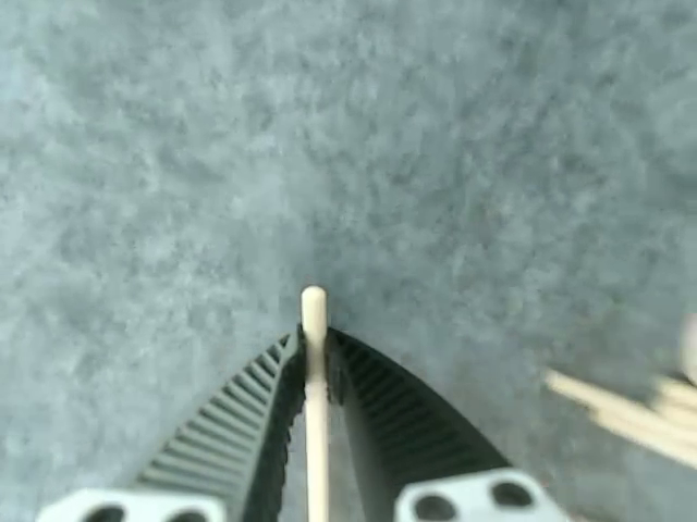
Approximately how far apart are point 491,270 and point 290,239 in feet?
0.161

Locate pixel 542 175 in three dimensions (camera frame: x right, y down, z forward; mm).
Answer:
(45, -20, 112)

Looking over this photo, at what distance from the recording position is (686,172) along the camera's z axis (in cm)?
11.4

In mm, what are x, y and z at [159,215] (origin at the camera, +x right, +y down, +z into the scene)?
(-42, -10, 111)

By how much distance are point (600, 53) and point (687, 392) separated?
93 millimetres

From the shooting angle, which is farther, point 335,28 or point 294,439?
point 294,439

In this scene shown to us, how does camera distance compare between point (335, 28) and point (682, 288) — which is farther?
point (682, 288)

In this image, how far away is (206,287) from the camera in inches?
4.64

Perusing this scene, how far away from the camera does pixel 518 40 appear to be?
3.99 inches

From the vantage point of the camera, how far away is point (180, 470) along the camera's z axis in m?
0.082

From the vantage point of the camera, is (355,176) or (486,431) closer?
(355,176)

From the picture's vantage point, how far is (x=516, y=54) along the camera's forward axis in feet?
0.336

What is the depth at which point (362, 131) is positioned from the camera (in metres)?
0.107

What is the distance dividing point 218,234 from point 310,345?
35mm

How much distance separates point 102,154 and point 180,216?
0.020 m

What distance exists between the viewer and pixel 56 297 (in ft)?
0.384

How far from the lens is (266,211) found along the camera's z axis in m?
0.112

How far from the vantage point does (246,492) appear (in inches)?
3.06

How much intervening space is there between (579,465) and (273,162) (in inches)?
4.76

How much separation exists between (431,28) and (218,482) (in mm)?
93

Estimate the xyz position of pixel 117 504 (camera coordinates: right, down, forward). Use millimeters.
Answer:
(-33, 35, 72)
